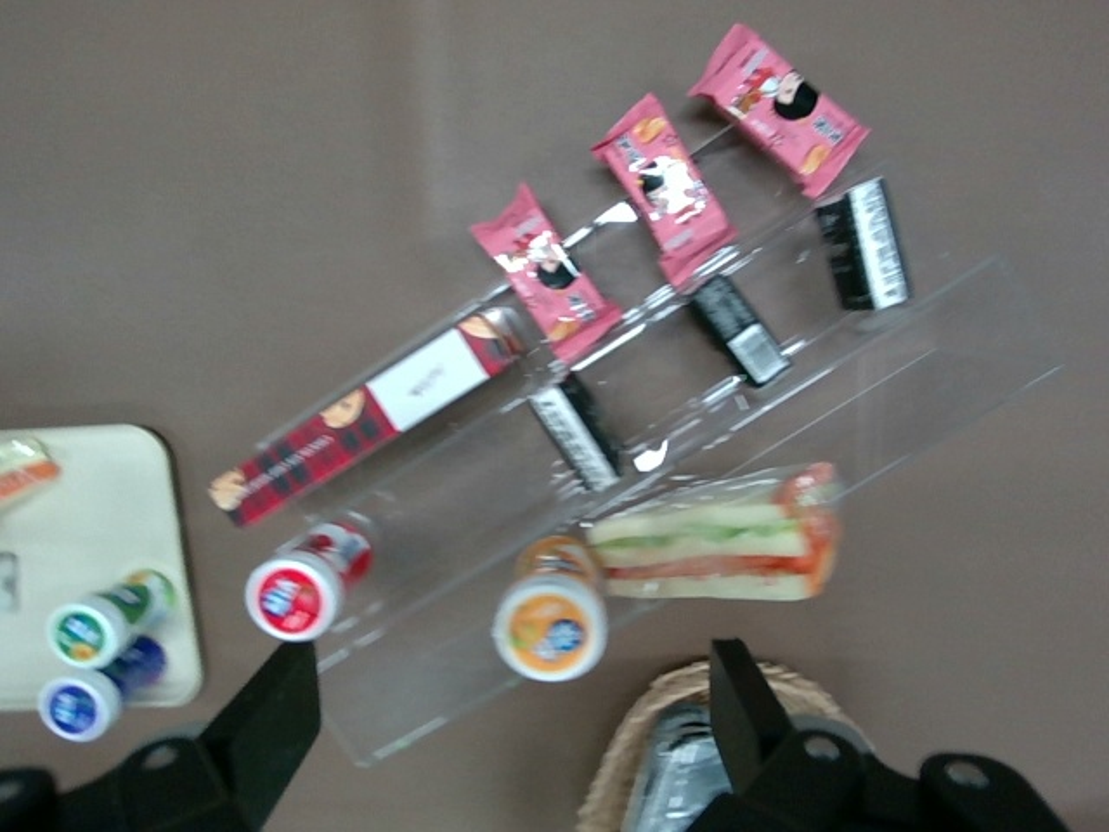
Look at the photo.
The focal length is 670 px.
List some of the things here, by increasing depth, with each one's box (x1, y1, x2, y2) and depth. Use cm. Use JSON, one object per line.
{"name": "wrapped sandwich", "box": [587, 463, 840, 600], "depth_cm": 31.5}
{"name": "orange bottle white cap", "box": [492, 574, 608, 681], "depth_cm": 34.6}
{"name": "small black box", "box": [816, 177, 911, 310], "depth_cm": 39.2}
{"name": "orange bottle white cap", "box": [516, 536, 601, 586], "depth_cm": 40.0}
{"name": "small black box", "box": [691, 274, 790, 387], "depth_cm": 40.4}
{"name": "small black box", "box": [530, 373, 620, 491], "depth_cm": 41.9}
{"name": "pink snack packet", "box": [690, 24, 870, 198], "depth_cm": 45.6}
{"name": "pink snack packet", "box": [593, 94, 736, 289], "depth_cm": 46.8}
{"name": "pink snack packet", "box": [471, 184, 622, 364], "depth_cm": 48.8}
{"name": "silver plastic packet", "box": [622, 702, 730, 832], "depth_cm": 50.3}
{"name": "green bottle white cap", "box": [47, 570, 175, 669], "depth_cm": 53.0}
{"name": "blue bottle white cap", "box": [38, 671, 123, 742], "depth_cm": 54.1}
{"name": "wicker basket", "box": [577, 660, 851, 832], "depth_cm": 54.6}
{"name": "wrapped sandwich", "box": [0, 437, 61, 506], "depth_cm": 59.0}
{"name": "white tray", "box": [0, 425, 203, 711], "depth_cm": 60.6}
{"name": "silver plastic packet", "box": [0, 551, 19, 614], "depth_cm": 61.5}

